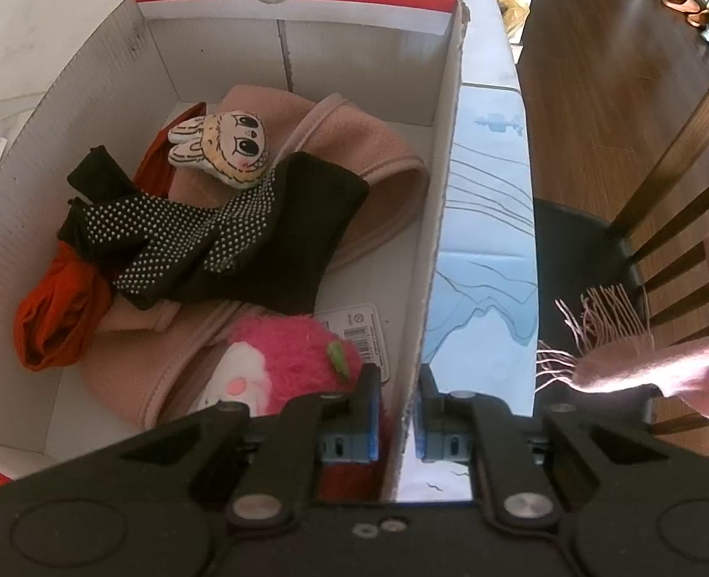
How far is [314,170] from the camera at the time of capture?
229 mm

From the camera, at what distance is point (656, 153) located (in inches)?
46.72

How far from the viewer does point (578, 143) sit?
3.945 feet

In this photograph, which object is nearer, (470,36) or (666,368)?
(470,36)

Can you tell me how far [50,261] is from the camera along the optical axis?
8.85 inches

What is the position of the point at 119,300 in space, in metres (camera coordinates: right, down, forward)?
(-0.127, 0.008, 0.225)

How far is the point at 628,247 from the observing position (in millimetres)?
608

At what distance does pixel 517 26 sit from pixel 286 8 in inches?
51.73

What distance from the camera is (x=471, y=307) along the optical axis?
255 millimetres

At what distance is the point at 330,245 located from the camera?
8.95 inches

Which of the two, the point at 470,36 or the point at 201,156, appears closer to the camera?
the point at 201,156

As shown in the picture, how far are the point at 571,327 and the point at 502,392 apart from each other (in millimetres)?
379

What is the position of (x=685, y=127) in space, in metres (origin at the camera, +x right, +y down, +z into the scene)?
(0.408, -0.199, 0.437)

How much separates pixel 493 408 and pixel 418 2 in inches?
8.44

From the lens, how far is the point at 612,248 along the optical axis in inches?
23.82

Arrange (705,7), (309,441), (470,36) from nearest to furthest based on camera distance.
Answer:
(309,441) → (470,36) → (705,7)

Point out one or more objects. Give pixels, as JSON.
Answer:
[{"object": "box wall", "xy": [426, 227]}]

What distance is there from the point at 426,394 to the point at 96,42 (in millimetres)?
267
